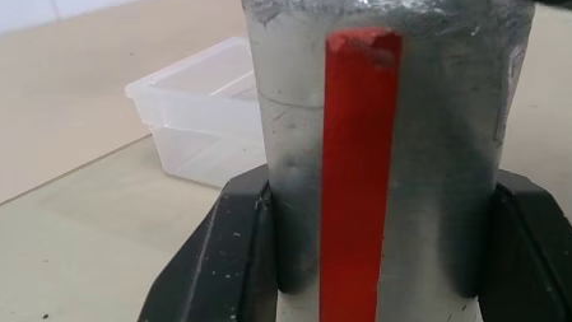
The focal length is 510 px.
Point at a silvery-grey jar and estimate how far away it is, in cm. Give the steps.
Location: (375, 213)
Edges: (266, 147), (504, 126)
Size in the image = √((504 − 266)² + (147 − 126)²) = 239 px
Actual size ≈ 3.6 cm
Depth = focal length × actual size / size in the image = 510 × 3.6 / 239 = 7.7 cm
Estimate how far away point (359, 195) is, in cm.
6.9
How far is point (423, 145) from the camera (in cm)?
6.7
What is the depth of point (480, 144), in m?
0.071
